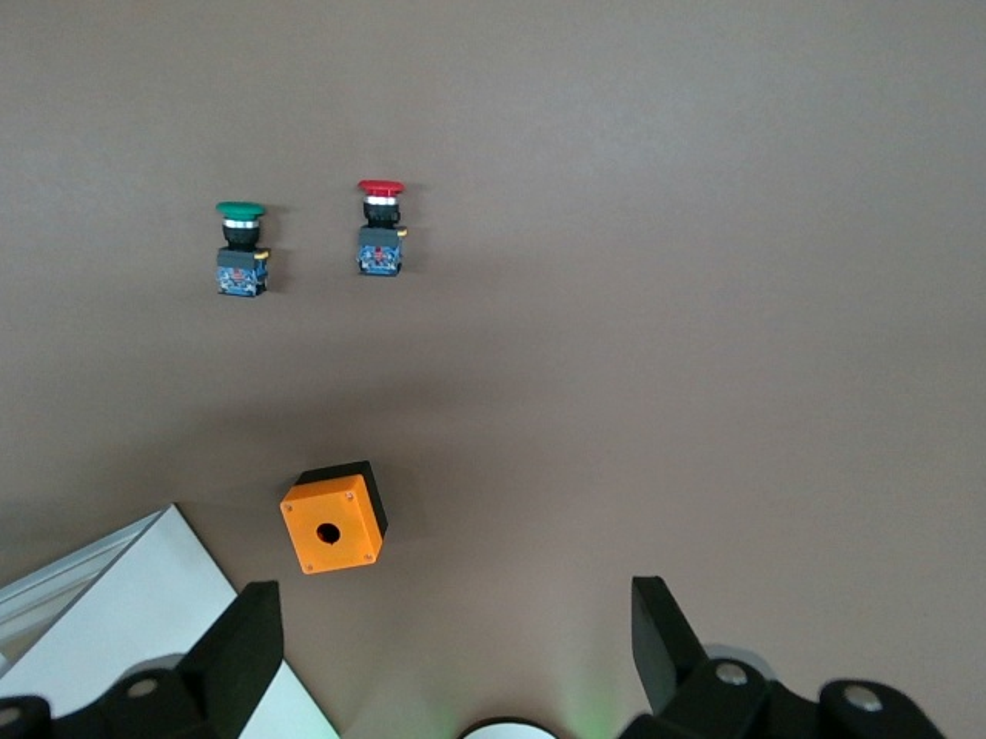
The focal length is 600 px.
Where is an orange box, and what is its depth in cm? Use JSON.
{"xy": [333, 514], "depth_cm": 54.3}
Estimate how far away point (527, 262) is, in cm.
53.2
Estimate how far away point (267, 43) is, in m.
0.483
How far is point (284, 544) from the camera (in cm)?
62.4
